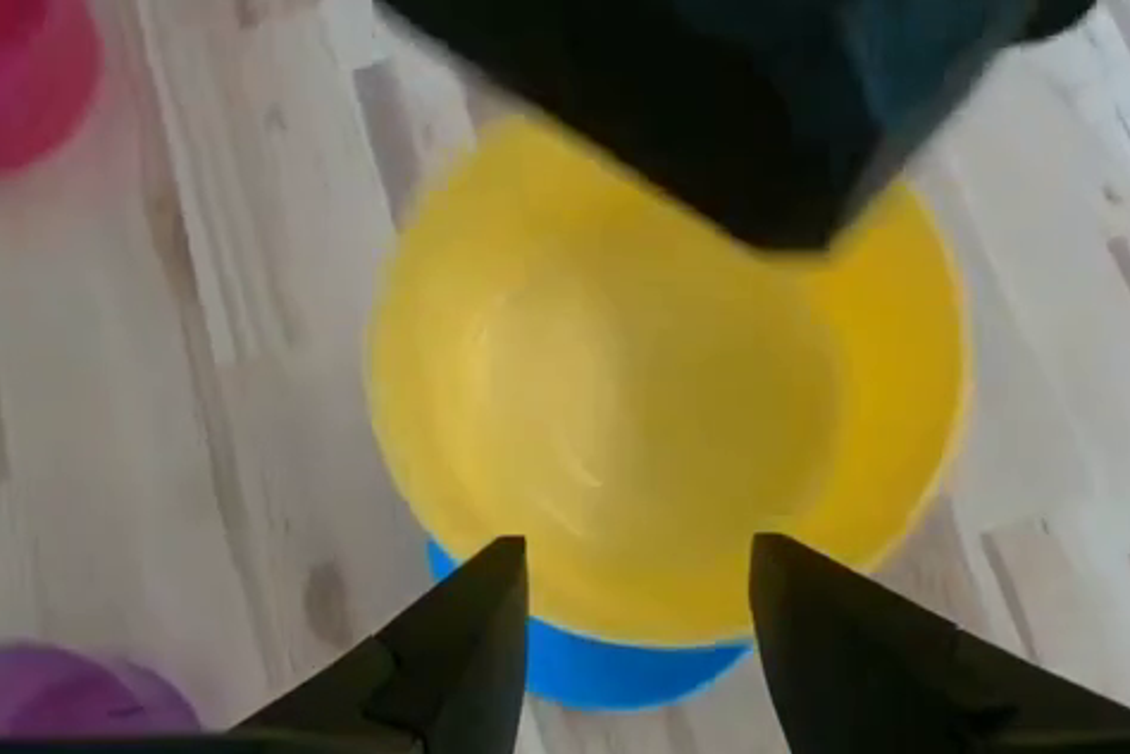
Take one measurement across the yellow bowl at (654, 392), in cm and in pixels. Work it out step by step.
True span: about 11.6 cm
Edges: (370, 343), (952, 450)
Apparent span = sqrt((952 - 370)^2 + (450 - 343)^2) = 592 px
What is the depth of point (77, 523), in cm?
31.5
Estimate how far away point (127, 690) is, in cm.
29.8
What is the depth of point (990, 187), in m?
0.309
